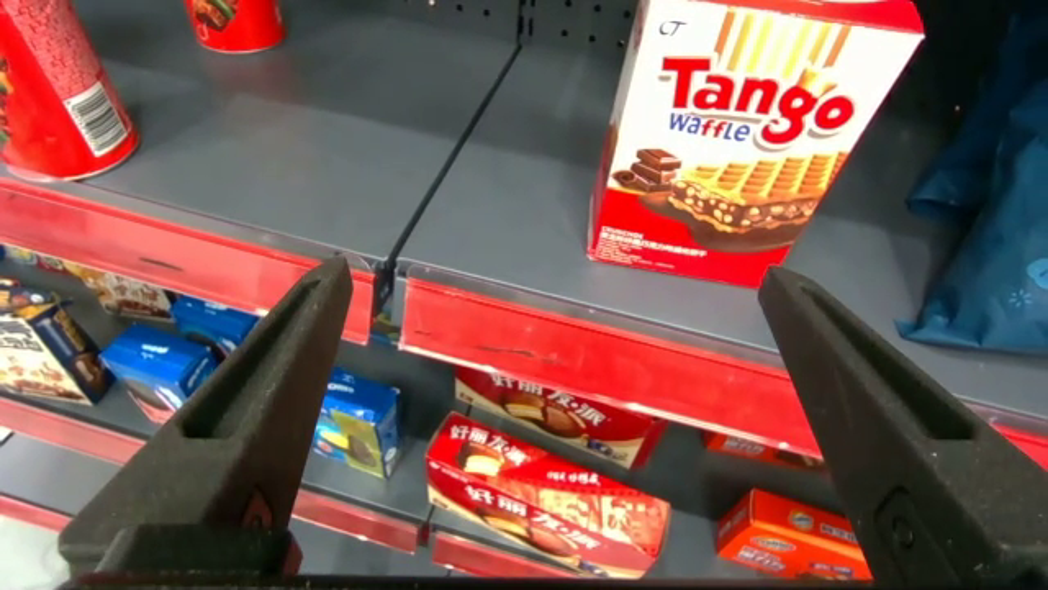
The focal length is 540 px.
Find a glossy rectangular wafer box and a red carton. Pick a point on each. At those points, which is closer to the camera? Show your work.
Glossy rectangular wafer box: pixel (565, 510), depth: about 50.8 cm
Red carton: pixel (616, 433), depth: about 61.3 cm
Comparison: 50.8 < 61.3
Closer to the camera: glossy rectangular wafer box
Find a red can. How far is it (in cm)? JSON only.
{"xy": [238, 25], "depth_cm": 42.1}
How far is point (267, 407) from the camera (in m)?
0.080
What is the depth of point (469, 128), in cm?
38.7
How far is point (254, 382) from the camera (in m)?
0.085
